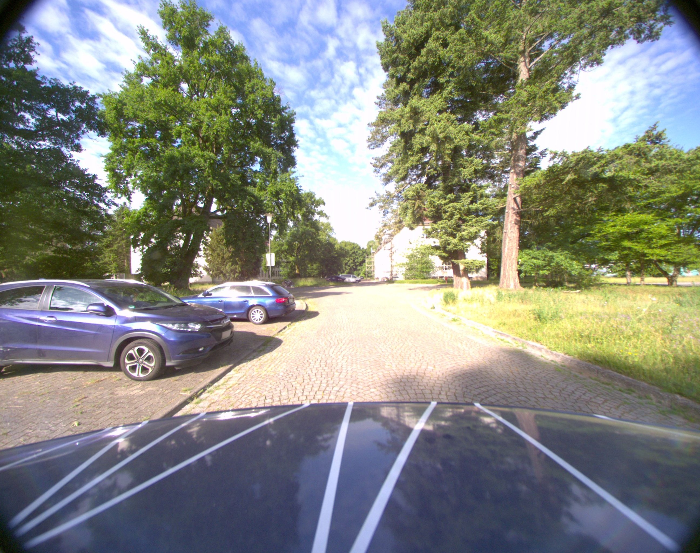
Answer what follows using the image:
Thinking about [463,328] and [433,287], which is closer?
[463,328]

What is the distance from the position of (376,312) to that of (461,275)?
7.94 m

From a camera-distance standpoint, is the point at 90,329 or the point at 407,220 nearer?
the point at 90,329

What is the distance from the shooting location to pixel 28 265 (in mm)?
19254

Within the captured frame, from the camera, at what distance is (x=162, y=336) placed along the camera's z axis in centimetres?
386

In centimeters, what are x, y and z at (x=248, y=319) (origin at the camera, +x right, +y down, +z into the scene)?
(-355, 138, 849)

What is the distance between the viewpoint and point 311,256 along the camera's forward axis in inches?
2271

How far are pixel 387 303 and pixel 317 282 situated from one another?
88.4 feet

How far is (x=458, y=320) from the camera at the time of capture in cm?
904

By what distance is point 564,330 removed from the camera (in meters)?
6.06

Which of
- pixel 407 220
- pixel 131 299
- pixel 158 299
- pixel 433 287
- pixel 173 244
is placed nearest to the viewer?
pixel 131 299

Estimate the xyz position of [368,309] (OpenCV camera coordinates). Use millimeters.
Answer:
(861, 1524, 12234)

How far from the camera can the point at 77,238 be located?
63.2ft

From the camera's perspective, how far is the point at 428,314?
1080cm

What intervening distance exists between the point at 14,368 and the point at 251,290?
204 inches

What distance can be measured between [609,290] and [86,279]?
128ft

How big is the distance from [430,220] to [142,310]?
1499cm

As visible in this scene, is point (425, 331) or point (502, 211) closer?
point (425, 331)

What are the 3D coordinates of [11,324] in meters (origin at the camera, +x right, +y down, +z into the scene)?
(-5.10, 0.68, 3.69)

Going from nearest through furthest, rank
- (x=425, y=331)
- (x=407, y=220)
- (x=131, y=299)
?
(x=131, y=299), (x=425, y=331), (x=407, y=220)

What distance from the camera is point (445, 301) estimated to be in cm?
1147

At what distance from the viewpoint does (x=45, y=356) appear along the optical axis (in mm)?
3714

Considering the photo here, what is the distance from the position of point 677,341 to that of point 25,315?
38.9 ft
